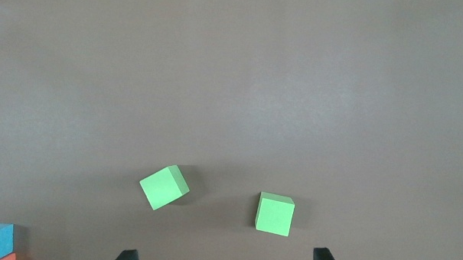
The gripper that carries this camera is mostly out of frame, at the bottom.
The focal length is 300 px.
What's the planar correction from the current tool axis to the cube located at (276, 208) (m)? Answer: Right: 0.068 metres and down: 0.097 metres.
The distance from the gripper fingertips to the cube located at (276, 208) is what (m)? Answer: 0.381 metres.
